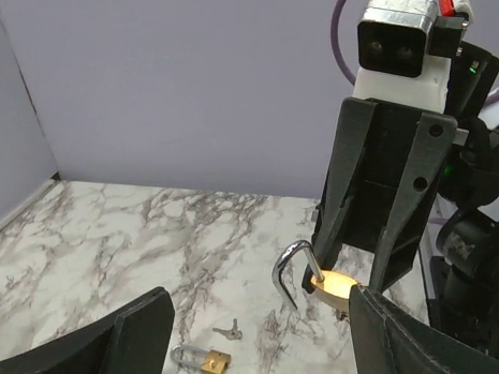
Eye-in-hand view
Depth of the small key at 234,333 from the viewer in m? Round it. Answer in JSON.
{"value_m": 0.54}

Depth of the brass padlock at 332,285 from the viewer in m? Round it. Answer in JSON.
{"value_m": 0.22}

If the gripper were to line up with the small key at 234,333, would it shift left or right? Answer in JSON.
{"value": "left"}

